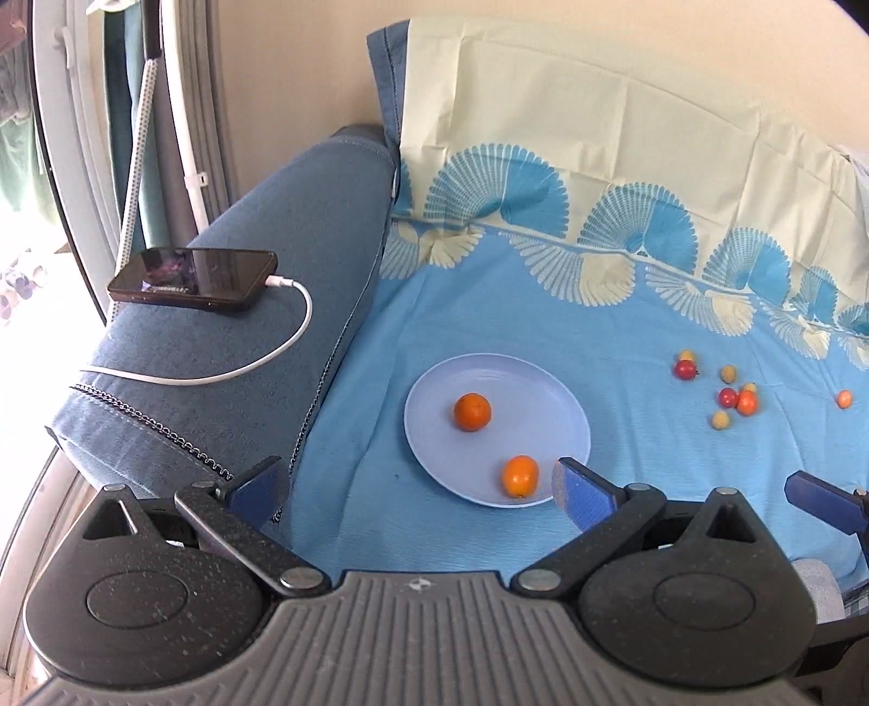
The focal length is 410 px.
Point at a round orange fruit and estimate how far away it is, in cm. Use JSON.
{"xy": [473, 411], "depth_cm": 40.3}
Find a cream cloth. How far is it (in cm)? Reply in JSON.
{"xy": [598, 136], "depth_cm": 58.6}
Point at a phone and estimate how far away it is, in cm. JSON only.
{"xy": [193, 278], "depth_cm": 29.4}
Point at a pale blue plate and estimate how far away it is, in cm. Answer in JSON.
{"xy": [543, 402], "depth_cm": 44.1}
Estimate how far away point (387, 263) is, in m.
0.642
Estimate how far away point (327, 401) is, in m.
0.412
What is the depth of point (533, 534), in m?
0.338
